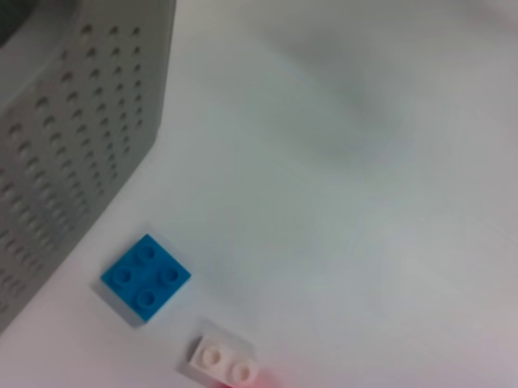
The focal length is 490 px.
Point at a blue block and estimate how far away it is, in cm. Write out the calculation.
Position in the image: (146, 276)
Opposite edges: (123, 300), (167, 254)
Size in pixels = √((167 − 123)² + (300 − 254)²) = 64 px
Actual size ≈ 3.0 cm
Distance from the camera = focal length × actual size ÷ size in pixels = 490 × 3.0 ÷ 64 = 23.0 cm
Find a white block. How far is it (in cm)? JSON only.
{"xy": [214, 359], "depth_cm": 23.6}
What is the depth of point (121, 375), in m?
0.233
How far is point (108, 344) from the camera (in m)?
0.237
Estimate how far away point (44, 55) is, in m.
0.111
